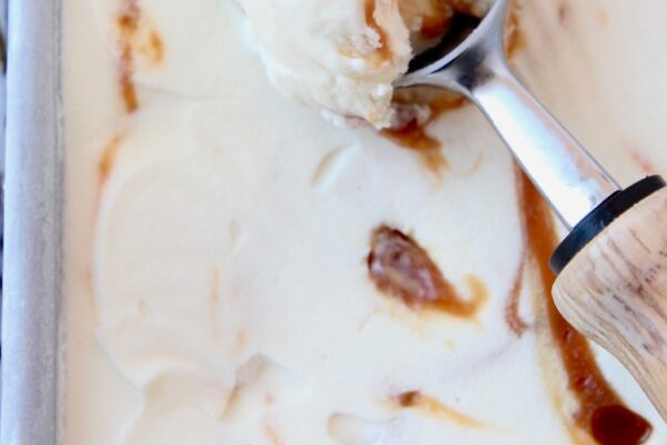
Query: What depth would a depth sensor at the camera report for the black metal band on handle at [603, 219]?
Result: It's about 32.4 cm away.
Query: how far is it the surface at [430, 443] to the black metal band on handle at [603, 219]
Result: They're about 7.0 cm apart.
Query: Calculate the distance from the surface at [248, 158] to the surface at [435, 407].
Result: Best guess: 6.8 cm.
